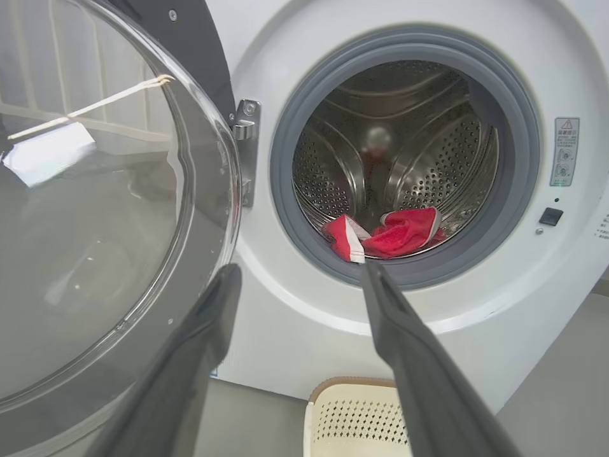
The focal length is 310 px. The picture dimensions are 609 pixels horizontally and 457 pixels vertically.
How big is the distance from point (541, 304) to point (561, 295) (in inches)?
1.08

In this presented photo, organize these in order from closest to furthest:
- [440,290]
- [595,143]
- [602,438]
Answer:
[595,143], [440,290], [602,438]

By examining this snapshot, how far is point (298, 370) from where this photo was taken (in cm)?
55.6

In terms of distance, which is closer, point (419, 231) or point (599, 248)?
point (599, 248)

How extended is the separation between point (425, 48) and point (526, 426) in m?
0.747

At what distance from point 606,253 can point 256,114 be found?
47.8 centimetres

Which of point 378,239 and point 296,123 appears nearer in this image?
point 296,123

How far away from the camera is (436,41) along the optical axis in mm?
323

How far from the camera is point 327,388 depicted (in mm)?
499

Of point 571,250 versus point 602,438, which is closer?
point 571,250

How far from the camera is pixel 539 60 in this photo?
0.319 meters

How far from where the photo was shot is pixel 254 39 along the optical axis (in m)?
0.328

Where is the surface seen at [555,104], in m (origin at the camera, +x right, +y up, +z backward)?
(0.281, 0.139, -0.337)

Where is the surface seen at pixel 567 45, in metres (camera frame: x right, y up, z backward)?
(0.273, 0.190, -0.306)

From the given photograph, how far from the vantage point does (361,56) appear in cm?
33.5

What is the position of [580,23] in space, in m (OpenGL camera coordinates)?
(0.273, 0.203, -0.288)

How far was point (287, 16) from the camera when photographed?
1.055 ft

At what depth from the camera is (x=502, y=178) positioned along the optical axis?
401 millimetres

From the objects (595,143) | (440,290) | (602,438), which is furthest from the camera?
(602,438)

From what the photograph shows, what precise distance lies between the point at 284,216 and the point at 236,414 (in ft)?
1.272

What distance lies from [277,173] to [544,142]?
32.4cm

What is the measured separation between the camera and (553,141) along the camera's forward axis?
1.165 feet

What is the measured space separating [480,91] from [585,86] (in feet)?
0.341
